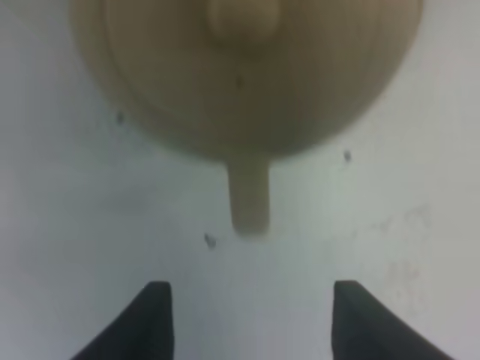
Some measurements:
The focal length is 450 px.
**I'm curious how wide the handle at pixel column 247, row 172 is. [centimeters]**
about 1.5 cm

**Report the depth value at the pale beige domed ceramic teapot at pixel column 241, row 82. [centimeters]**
about 16.2 cm

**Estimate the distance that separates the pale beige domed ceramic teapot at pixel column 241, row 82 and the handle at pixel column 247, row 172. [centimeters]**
about 3.5 cm

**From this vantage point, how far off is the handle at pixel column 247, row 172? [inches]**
about 7.0 in

